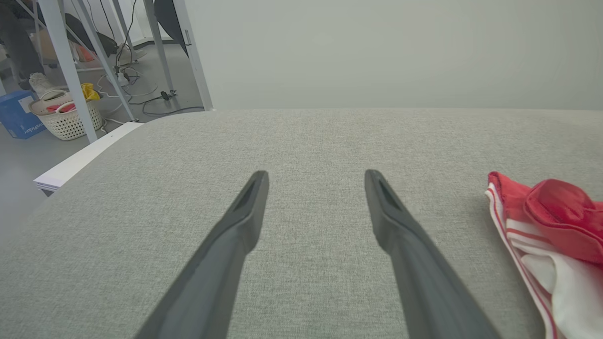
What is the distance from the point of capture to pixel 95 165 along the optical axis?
1.134 ft

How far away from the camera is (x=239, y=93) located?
0.687 meters

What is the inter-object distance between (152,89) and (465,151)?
1875mm

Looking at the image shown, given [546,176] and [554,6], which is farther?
[554,6]

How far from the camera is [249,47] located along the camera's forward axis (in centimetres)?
60.1

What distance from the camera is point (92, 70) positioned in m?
2.094

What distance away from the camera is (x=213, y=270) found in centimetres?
6.4

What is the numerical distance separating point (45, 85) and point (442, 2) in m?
2.308

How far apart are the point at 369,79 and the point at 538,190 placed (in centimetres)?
49.9

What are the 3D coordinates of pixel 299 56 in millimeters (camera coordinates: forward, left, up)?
(600, 5, 286)

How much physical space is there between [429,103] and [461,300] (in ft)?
2.244

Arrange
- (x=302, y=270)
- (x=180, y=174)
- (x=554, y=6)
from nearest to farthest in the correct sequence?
(x=302, y=270) → (x=180, y=174) → (x=554, y=6)

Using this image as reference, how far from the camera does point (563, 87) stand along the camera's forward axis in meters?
0.561

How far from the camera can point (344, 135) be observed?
33.9cm

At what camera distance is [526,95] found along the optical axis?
58.6cm

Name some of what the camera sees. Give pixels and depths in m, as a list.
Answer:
- garment [561,224]: 0.158 m

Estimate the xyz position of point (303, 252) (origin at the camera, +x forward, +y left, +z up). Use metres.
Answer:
(0.205, -0.002, -0.069)

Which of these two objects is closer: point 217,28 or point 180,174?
point 180,174
